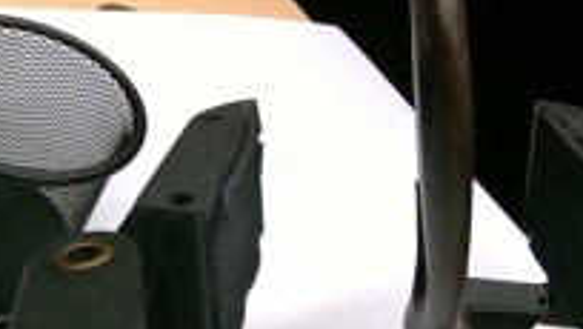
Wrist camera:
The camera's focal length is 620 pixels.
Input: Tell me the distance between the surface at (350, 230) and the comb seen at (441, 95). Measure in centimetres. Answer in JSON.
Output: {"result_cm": 36.9}
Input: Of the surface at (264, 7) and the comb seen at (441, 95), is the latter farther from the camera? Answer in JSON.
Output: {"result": false}
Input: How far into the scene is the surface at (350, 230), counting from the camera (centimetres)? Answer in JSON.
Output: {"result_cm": 45.0}
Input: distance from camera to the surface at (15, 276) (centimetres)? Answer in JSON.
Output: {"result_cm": 26.8}
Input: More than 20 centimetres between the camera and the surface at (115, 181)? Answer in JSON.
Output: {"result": true}
